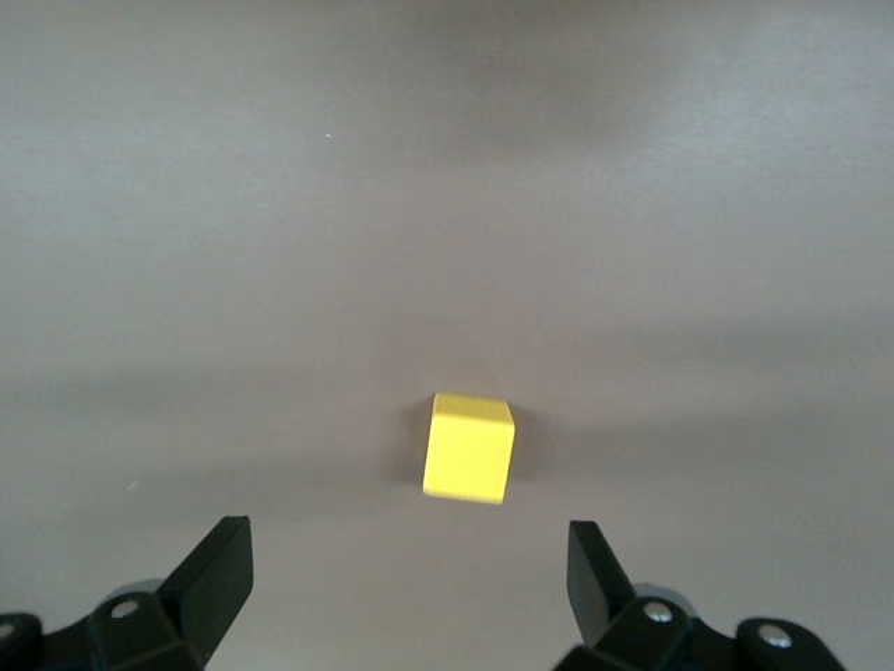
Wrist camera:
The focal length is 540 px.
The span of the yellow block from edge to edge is 4.8 cm.
